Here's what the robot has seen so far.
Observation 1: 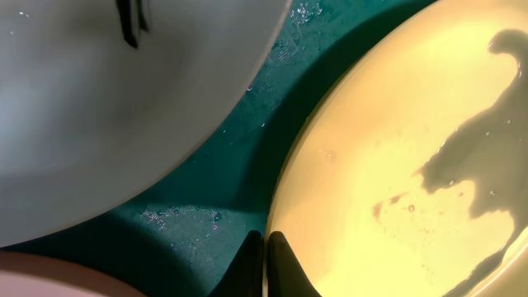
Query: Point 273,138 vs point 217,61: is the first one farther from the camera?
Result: Yes
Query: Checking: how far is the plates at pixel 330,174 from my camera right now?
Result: The depth is 4.2 inches.
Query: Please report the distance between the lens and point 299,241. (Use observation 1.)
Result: Approximately 4.5 inches.
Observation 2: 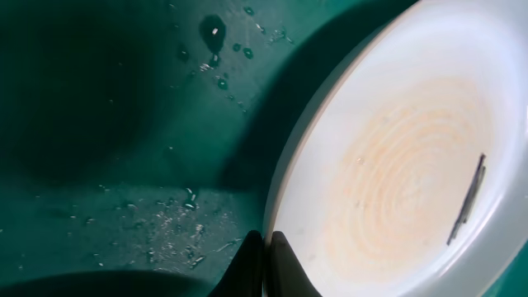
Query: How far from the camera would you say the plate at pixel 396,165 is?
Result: I'd estimate 4.4 inches.
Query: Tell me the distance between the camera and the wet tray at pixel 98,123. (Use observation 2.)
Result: Maybe 3.4 inches.
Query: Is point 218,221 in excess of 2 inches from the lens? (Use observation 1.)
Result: Yes
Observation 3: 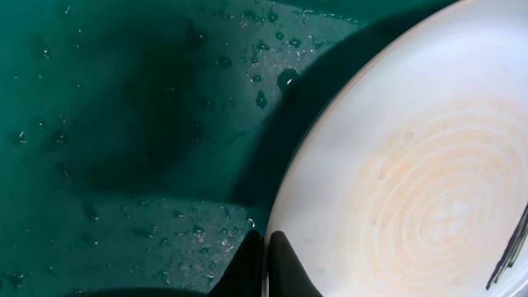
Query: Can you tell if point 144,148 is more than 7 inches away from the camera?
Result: No
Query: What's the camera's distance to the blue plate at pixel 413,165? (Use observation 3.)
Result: The depth is 4.3 inches.
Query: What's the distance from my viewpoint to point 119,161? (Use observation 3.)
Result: It's 3.8 inches away.
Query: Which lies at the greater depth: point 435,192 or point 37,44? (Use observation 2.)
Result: That would be point 435,192.
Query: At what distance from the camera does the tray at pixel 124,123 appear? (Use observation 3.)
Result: Roughly 3.7 inches.
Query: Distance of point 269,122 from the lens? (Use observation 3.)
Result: Estimated at 4.1 inches.
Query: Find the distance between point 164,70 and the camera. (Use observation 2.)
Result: I'd say 3.5 inches.
